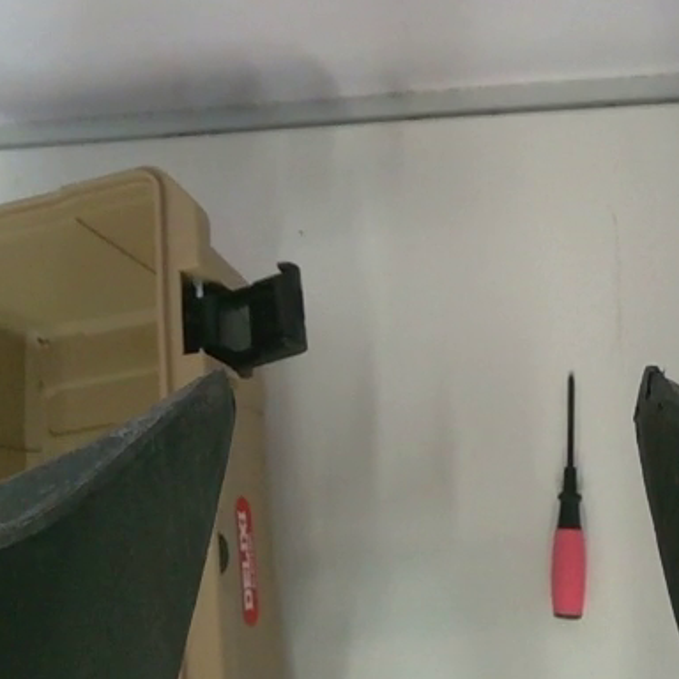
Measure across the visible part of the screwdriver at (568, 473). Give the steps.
Physical size ≈ 15.8 cm
Edges: (568, 379), (568, 617)
Apparent size = 617 − 379 = 238 px
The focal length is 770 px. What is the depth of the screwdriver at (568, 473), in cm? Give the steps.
Depth = focal length × physical size ÷ apparent size = 770 × 15.8 ÷ 238 = 51.1 cm
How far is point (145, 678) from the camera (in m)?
0.10
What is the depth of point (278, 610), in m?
0.52
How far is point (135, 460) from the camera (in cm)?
10.0
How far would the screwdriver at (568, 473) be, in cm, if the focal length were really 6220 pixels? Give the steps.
Depth = focal length × physical size ÷ apparent size = 6220 × 15.8 ÷ 238 = 412.9 cm
